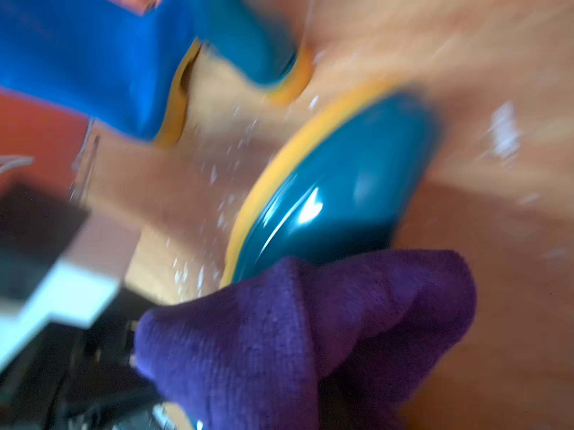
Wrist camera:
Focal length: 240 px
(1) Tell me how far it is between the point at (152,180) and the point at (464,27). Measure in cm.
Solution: Roughly 38.8 cm.
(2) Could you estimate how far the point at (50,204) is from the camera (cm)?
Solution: The camera is 9.9 cm from the point at (50,204).
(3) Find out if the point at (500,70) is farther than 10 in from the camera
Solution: no
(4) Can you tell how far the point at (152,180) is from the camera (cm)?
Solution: Maybe 36.7 cm.
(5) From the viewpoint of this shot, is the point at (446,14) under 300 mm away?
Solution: yes
